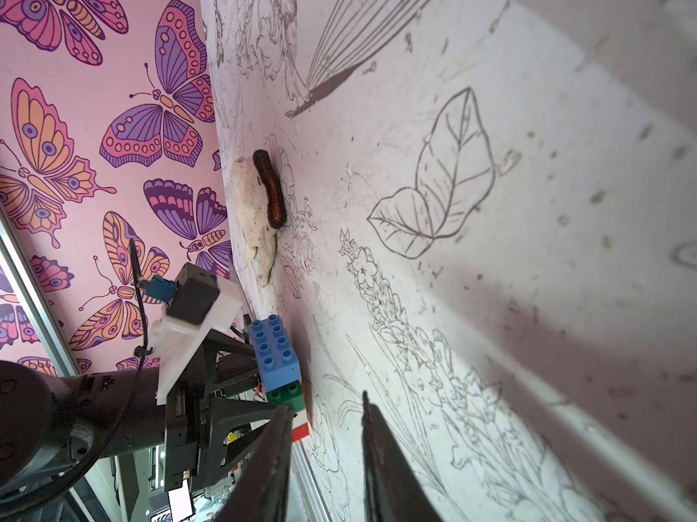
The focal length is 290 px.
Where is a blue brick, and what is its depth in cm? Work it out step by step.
Position in the image: (278, 361)
Edge pixels: (263, 319), (285, 385)
Apparent span = √((285 - 263)² + (385 - 319)²) = 70 px
Physical span ≈ 6.5 cm
Distance from the camera = focal length · physical span / apparent span = 290 · 6.5 / 70 = 26.9 cm
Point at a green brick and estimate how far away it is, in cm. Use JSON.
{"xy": [286, 394], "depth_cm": 26.5}
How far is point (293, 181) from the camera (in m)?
0.217
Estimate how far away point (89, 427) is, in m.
0.203
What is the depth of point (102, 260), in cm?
61.6
